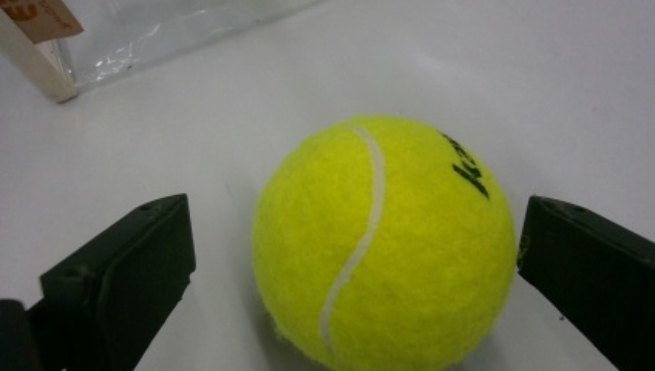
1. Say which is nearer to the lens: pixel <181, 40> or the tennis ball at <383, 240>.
The tennis ball at <383, 240>
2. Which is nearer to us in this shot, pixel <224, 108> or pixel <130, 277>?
Pixel <130, 277>
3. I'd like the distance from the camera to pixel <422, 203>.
6.0 centimetres
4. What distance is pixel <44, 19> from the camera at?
12.0 centimetres
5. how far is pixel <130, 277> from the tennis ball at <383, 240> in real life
4.6 centimetres
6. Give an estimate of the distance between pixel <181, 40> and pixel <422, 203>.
15.2 centimetres
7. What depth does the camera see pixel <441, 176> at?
6.4 centimetres
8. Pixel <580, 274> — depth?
7.1 centimetres
